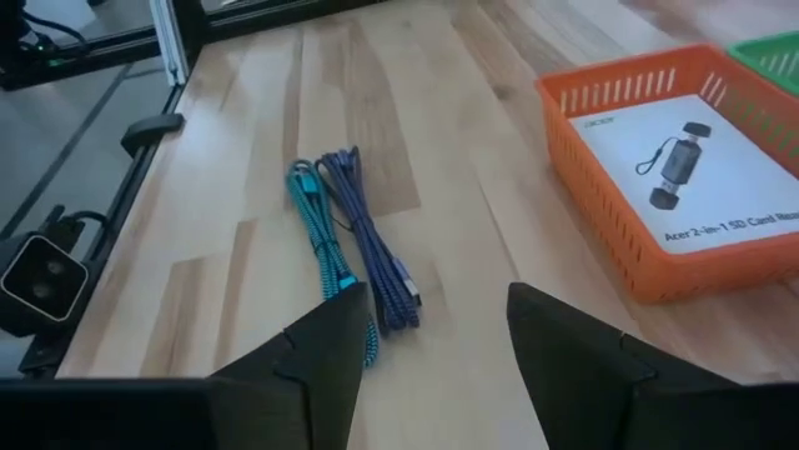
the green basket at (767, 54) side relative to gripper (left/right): right
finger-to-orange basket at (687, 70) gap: 24.8 centimeters
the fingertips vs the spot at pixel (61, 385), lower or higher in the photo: higher
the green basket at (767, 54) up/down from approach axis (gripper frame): 6.8 centimeters up
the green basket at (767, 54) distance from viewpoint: 23.8 centimeters
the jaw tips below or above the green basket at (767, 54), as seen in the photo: below
